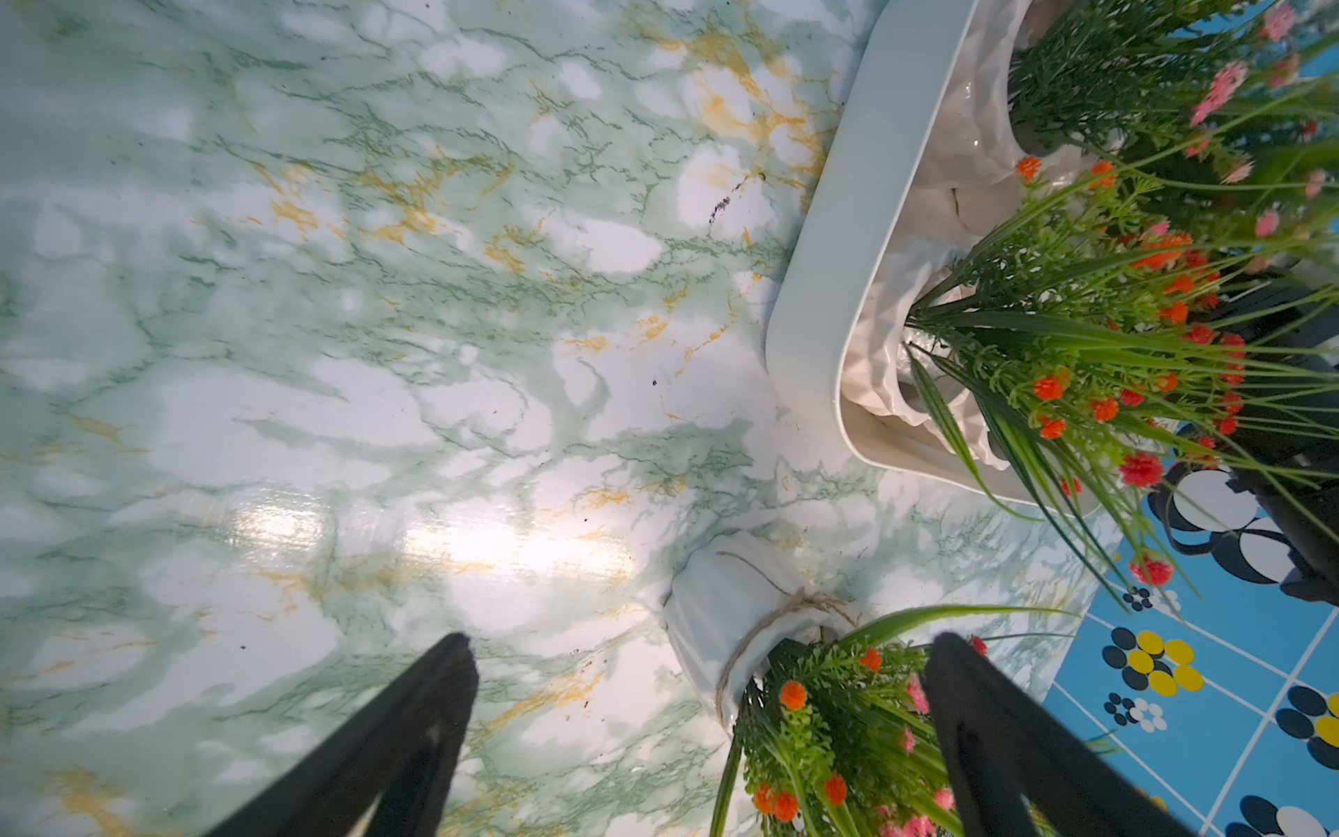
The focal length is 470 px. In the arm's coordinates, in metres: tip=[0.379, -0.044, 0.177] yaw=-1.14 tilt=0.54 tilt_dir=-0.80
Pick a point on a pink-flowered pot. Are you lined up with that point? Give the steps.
Pink-flowered pot: pixel (733, 614)
Where the gripper would land: (528, 415)
Error right in the image ≈ 0.087 m
Error up in the image ≈ -0.108 m
Image right, in the arm's axes = (cos(yaw), sin(yaw)) = (cos(-1.14), sin(-1.14)) = (0.418, -0.909)
Image up, in the arm's axes = (-sin(yaw), cos(yaw)) = (0.909, 0.418)
Move = error right × image right + error up × image up = 0.087 × (0.418, -0.909) + (-0.108) × (0.909, 0.418) = (-0.062, -0.124) m
New position = tip + move = (0.379, -0.044) + (-0.062, -0.124) = (0.317, -0.168) m
Distance to move = √((-0.062)² + (-0.124)²) = 0.139 m
Lined up (within 0.02 m)? 0.139 ≥ 0.02, so no
